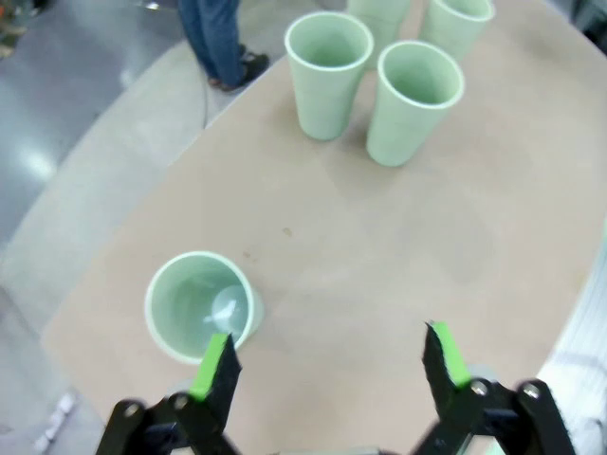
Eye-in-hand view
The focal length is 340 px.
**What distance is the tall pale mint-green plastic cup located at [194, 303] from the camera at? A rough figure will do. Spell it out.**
Thirty-six centimetres.

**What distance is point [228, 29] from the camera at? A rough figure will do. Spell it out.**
One hundred eleven centimetres.

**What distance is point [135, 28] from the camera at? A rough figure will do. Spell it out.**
One hundred sixty-three centimetres.

